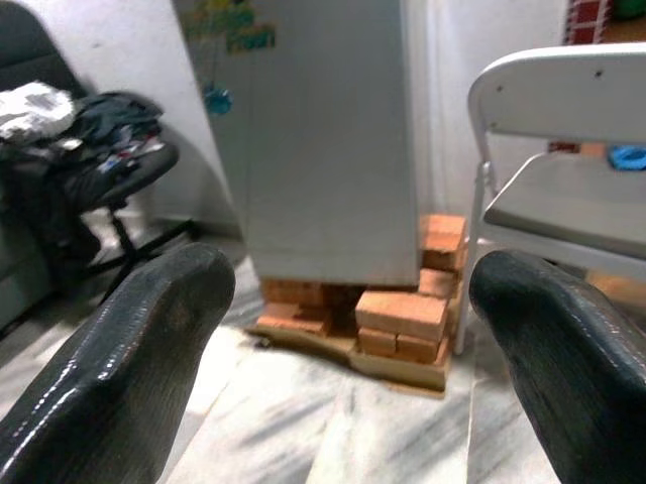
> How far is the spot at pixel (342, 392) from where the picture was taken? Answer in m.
Roughly 1.017 m from the viewpoint.
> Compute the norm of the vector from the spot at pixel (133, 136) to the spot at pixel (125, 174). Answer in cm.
It's about 17.6 cm.
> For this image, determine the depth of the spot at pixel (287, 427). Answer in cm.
Estimated at 96.8 cm.
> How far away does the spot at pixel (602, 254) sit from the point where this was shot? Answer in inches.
The depth is 28.4 in.
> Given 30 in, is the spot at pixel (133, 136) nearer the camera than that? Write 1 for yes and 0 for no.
0
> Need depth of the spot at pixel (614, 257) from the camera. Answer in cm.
Roughly 70.9 cm from the viewpoint.
